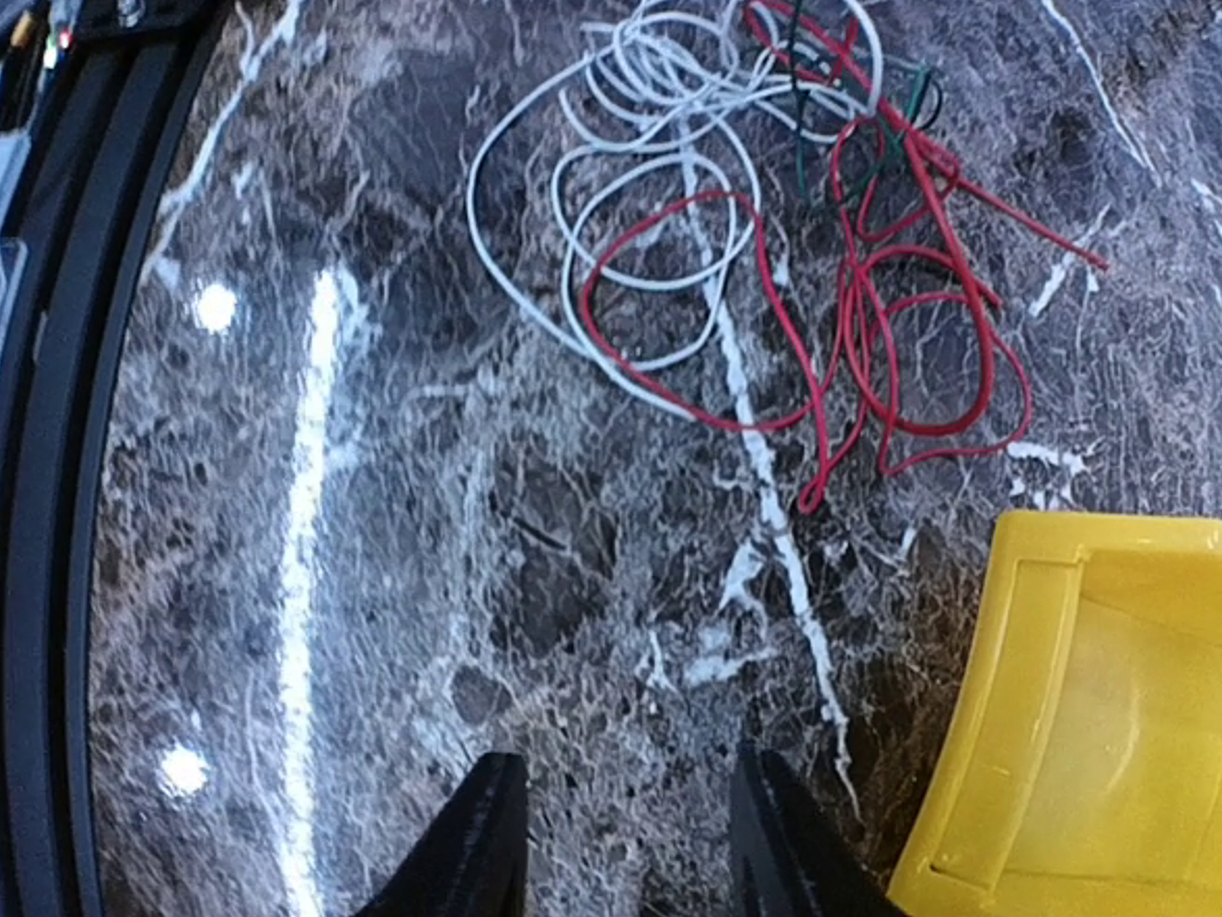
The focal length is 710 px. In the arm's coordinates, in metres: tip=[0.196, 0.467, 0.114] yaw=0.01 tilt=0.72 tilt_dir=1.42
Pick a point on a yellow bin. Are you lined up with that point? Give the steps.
Yellow bin: at (1125, 774)
Where the gripper would land if lowered straight down: (582, 699)
Error right in the picture ≈ 0.196 m
Error up in the picture ≈ -0.049 m
Picture right, in the arm's axes = (cos(yaw), sin(yaw)) = (cos(0.01), sin(0.01)) = (1.000, 0.010)
Picture up, in the arm's axes = (-sin(yaw), cos(yaw)) = (-0.010, 1.000)
Move = error right × picture right + error up × picture up = 0.196 × (1.000, 0.010) + (-0.049) × (-0.010, 1.000) = (0.196, -0.047) m
Target = tip + move = (0.196, 0.467) + (0.196, -0.047) = (0.392, 0.420) m
Length of the move = √(0.196² + (-0.047)²) = 0.202 m
Lined up (within 0.02 m)? 0.202 ≥ 0.02, so no
